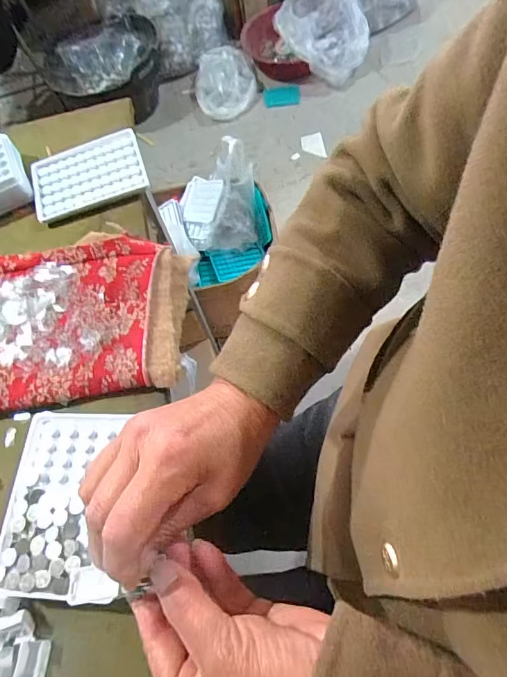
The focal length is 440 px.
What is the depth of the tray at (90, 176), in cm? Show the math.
Edge pixels: (33, 195), (142, 158)
Actual span ~ 13.3 cm
Span in the image = sqrt((142 - 33)**2 + (195 - 158)**2) = 115 px
Depth = focal length * actual span / span in the image = 440 * 13.3 / 115 = 50.9 cm
